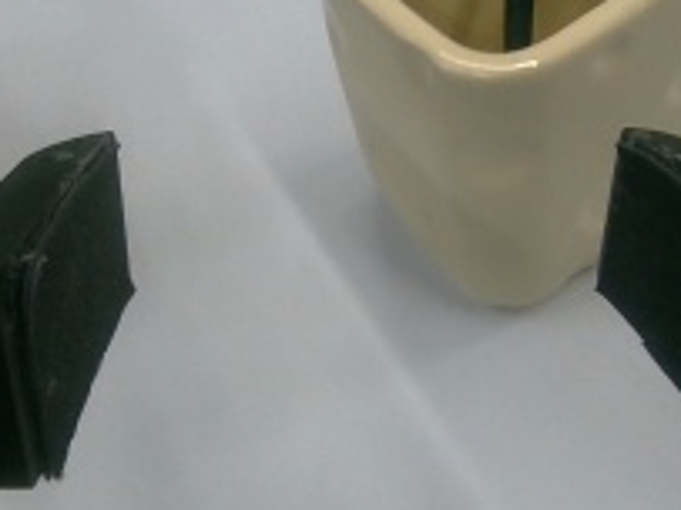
- depth at pixel (313, 447) (cm): 22.0
- pixel (424, 223) depth (from camera) (cm): 22.0
- viewer distance to pixel (202, 162) (cm): 28.7
- pixel (246, 411) depth (from camera) (cm): 23.0
- distance from camera to pixel (155, 380) (cm): 24.1
- estimated depth of pixel (655, 327) (cm): 9.4
- point-to-point distance pixel (246, 411)–pixel (655, 327) (cm): 15.7
